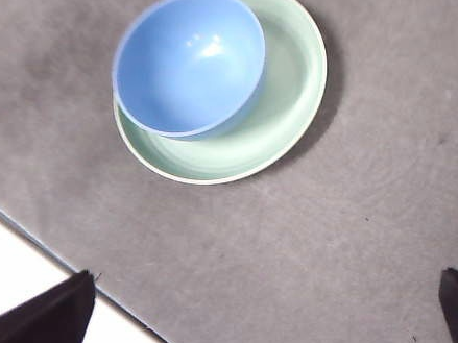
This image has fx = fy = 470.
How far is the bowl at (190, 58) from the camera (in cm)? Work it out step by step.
True span ≈ 12.8 cm
Opposite edges: (114, 57), (262, 71)
Span in pixels = sqrt((262 - 114)^2 + (71 - 57)^2) = 149 px
Distance = focal length * true span / span in pixels = 470 * 12.8 / 149 = 40.4 cm
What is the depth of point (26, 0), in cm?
53.3
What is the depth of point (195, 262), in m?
0.396
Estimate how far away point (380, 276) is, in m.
0.358
